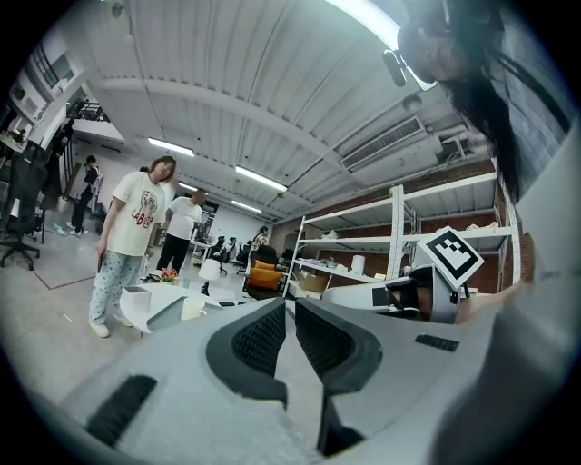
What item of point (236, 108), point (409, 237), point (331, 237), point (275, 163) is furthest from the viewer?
point (275, 163)

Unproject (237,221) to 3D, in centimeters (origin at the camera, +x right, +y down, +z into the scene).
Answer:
(-226.2, -41.4, 560.0)

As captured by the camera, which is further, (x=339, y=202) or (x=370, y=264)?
(x=339, y=202)

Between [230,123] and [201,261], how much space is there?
4.134m

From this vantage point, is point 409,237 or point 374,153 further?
point 374,153

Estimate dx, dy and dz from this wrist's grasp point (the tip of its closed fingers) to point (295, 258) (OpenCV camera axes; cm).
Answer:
(9.7, 54.6, 282.8)

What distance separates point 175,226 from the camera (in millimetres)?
1735

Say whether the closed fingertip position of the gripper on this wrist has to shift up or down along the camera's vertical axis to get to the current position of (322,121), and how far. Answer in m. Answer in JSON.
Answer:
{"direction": "up", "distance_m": 1.632}

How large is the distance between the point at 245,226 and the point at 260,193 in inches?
65.27

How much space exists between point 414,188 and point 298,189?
9.130 feet

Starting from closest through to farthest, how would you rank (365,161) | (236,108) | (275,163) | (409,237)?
(409,237) < (236,108) < (365,161) < (275,163)

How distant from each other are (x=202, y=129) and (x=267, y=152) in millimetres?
1440

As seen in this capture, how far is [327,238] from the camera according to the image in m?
2.315

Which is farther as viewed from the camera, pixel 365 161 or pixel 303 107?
pixel 365 161

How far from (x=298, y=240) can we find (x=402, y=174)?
2.264 meters

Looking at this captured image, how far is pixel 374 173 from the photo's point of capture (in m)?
1.936

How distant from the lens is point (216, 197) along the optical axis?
17.338 ft

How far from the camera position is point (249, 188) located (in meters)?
4.522

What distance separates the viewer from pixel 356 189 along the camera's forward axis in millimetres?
2804

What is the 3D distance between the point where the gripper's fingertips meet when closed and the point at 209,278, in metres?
1.386

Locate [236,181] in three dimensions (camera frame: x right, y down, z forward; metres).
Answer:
(-1.771, -1.628, 4.173)

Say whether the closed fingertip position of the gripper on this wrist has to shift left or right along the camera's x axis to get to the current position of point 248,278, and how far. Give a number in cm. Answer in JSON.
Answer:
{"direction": "left", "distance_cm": 64.4}

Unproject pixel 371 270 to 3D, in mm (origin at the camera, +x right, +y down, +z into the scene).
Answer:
(1263, 614, 1915)

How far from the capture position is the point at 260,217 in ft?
19.471

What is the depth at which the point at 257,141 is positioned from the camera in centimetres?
233.0

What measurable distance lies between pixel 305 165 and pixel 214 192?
4.004 metres

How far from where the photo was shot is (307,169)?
2.665 metres
